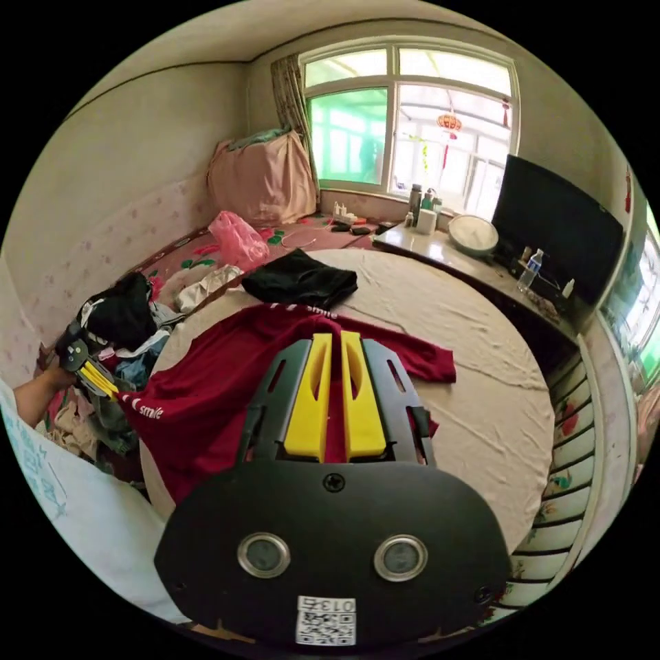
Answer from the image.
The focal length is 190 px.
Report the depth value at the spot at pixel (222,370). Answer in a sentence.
The camera is separated from the spot at pixel (222,370) by 0.419 m.

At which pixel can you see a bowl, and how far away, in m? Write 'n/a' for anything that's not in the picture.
(472,234), 0.842 m

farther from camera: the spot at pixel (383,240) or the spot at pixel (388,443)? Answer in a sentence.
Seen from the camera, of the spot at pixel (383,240) and the spot at pixel (388,443) the further one is the spot at pixel (383,240).

